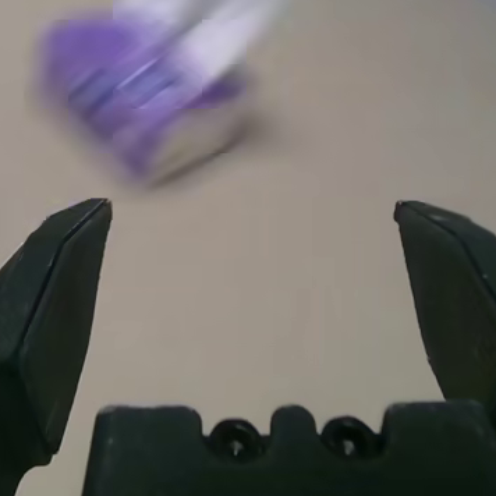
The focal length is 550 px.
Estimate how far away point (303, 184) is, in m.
0.44
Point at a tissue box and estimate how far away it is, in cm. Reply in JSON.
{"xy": [116, 70], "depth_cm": 36.9}
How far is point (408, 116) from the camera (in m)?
0.58
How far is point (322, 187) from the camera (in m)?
0.45
